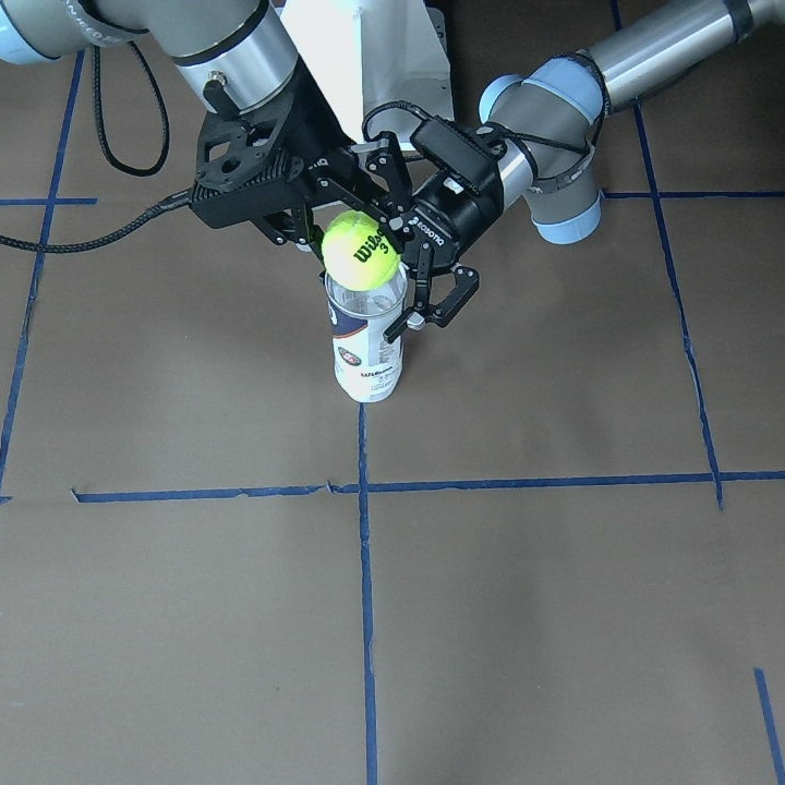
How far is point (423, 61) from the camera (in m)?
1.05
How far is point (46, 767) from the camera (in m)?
0.71
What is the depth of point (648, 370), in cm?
91.4
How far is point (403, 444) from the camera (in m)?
0.86
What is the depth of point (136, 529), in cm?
80.8
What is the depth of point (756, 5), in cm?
82.4
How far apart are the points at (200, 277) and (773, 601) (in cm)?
75.7
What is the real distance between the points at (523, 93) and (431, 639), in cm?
55.2
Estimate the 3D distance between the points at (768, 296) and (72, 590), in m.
0.89
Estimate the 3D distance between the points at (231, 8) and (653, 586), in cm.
67.1
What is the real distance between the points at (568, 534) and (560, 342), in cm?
24.0
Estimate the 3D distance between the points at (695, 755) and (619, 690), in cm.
9.1
